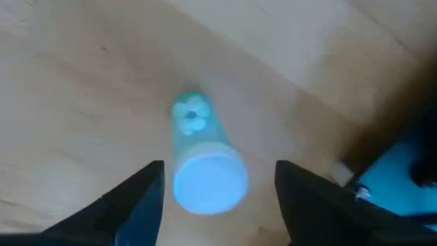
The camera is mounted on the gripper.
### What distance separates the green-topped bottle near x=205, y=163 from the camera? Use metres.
0.093 metres.

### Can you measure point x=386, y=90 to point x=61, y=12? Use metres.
My estimate is 0.172 metres.

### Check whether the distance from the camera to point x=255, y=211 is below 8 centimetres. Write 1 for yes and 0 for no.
0

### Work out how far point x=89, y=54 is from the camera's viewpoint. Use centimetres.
Estimated at 12.8 centimetres.

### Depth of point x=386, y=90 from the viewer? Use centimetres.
Depth: 16.3 centimetres.

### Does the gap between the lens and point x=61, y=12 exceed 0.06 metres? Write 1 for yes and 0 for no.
1

